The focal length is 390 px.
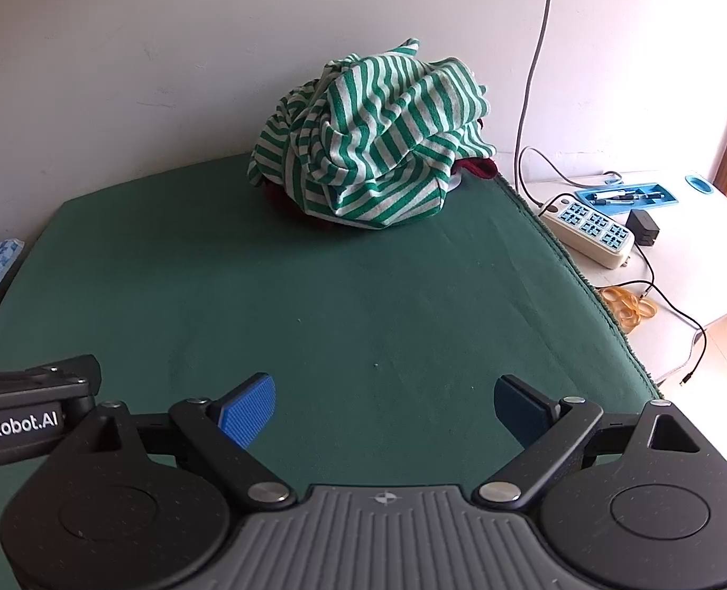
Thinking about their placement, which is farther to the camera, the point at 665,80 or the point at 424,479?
the point at 665,80

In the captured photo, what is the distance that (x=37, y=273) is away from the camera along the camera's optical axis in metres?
0.47

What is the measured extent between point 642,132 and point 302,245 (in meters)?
0.80

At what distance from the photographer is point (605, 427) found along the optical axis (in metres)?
0.08

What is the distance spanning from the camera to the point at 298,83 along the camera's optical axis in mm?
572

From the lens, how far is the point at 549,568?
0.131ft

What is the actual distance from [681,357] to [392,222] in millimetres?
446

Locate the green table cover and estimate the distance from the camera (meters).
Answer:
(332, 308), 0.369 meters

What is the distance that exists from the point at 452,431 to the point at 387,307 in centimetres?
13.3

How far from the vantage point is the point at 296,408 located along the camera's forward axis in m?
0.30

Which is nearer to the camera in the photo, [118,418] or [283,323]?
[118,418]

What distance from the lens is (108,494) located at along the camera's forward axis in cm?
5.2

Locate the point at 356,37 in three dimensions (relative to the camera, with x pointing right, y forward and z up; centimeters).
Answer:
(-1.4, 52.8, 40.3)

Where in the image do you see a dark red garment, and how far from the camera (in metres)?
[478,166], 0.467 metres

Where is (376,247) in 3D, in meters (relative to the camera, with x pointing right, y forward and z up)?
(0.013, 0.422, 0.051)

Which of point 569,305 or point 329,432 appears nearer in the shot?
point 329,432

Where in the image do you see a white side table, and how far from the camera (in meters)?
[713,234], 0.588 meters

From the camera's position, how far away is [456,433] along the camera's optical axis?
0.27m

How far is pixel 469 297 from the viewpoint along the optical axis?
0.36 m

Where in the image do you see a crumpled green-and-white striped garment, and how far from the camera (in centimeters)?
[375, 144], 38.3 centimeters

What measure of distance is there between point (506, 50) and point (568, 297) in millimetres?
472

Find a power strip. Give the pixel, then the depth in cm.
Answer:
(591, 228), 56.2 cm
